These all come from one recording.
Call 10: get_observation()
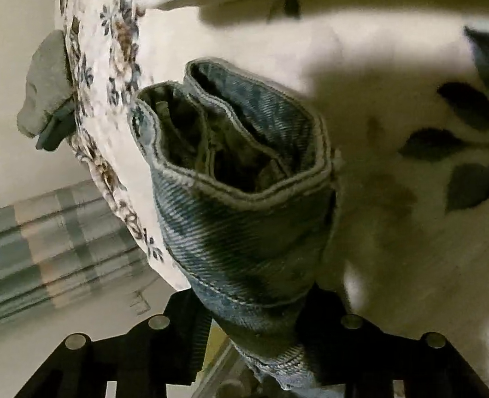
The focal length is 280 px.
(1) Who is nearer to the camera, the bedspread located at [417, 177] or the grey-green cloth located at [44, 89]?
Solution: bedspread
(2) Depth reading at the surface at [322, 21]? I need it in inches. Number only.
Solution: 3.8
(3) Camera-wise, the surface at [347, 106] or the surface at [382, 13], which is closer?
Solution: surface at [382, 13]
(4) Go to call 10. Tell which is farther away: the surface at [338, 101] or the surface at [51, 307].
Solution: surface at [51, 307]
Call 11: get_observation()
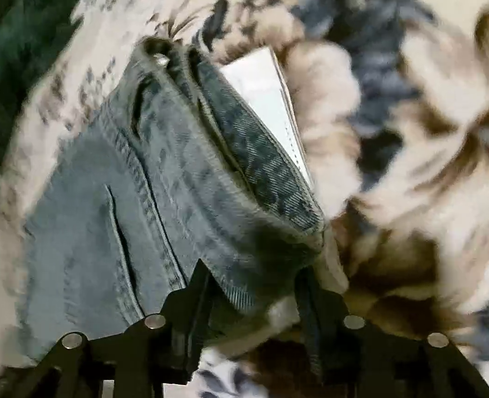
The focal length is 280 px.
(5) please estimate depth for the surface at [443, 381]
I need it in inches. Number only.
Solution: 1.7
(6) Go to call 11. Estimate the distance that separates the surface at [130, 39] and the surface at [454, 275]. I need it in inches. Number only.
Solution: 13.8
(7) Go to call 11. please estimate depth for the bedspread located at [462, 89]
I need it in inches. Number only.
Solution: 3.5
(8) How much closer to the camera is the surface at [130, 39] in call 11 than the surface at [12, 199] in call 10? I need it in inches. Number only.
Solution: 36.9
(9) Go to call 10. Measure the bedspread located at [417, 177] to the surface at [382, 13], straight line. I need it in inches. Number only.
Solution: 2.4
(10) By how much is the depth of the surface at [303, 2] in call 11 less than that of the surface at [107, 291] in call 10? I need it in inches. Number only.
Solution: 60.6
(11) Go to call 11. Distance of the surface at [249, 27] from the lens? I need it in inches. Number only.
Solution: 6.2
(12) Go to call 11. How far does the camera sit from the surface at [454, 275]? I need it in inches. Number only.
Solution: 3.6
